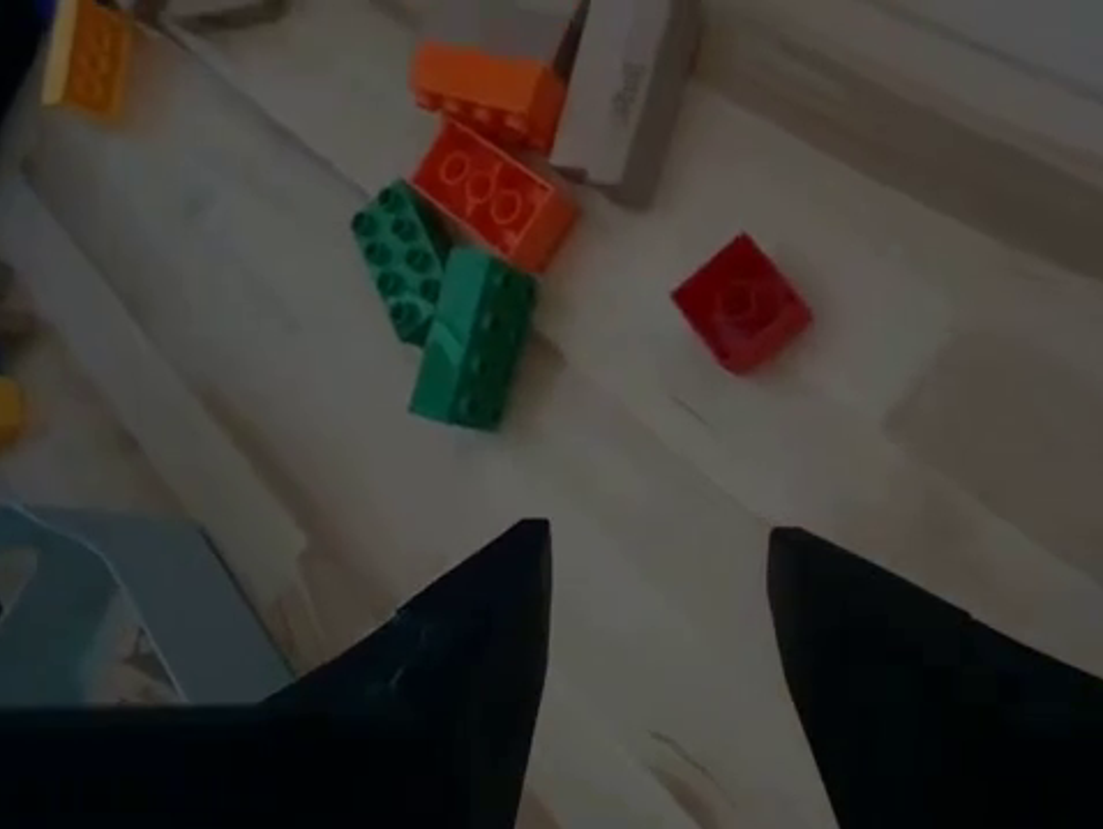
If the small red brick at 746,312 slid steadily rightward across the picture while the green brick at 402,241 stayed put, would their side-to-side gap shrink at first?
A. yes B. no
B.
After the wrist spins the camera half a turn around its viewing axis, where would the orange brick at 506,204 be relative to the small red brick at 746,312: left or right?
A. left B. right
B.
